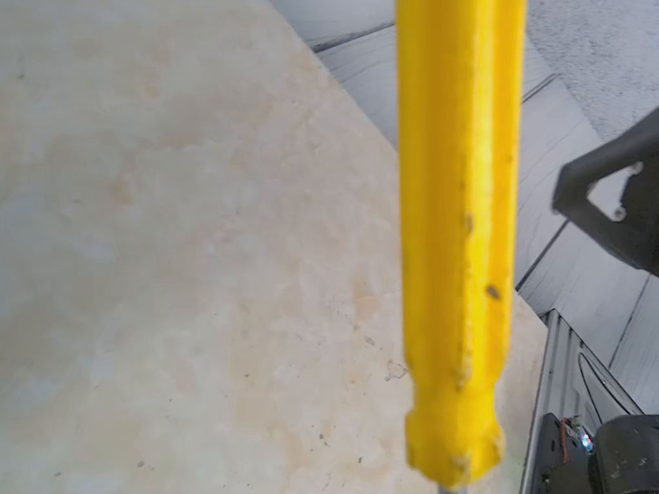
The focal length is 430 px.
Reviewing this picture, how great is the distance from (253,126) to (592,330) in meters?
0.584

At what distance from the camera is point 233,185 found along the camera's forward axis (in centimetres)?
41.6

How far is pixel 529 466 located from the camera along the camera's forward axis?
414mm

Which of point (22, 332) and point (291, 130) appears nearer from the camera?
point (22, 332)

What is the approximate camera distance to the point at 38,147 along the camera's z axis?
34.3 centimetres

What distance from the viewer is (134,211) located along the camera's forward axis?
0.352 m

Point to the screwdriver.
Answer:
[456,205]

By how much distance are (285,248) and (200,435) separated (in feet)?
0.550

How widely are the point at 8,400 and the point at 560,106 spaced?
1.960 feet

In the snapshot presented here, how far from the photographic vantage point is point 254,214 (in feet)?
1.344

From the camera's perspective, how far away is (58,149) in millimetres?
350

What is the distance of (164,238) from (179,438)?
13.5cm

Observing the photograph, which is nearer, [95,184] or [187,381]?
[187,381]

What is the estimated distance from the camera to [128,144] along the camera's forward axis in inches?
15.00

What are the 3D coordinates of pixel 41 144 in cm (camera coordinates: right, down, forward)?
(-17.9, -5.9, 34.6)

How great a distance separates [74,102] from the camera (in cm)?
37.8

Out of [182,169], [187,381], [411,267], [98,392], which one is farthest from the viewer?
[182,169]

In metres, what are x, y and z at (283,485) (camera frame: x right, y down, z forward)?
(-0.029, 0.151, 0.293)
